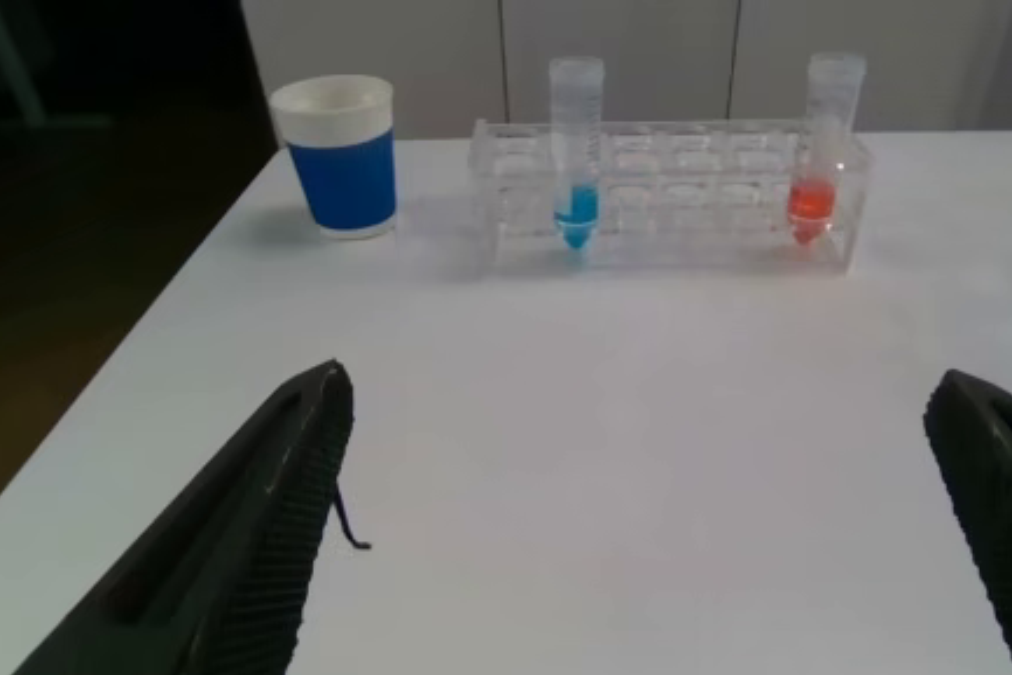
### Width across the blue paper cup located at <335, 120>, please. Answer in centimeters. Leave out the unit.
6.3

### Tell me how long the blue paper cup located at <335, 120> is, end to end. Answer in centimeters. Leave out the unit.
10.6

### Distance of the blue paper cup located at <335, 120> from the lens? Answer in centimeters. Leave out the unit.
46.5

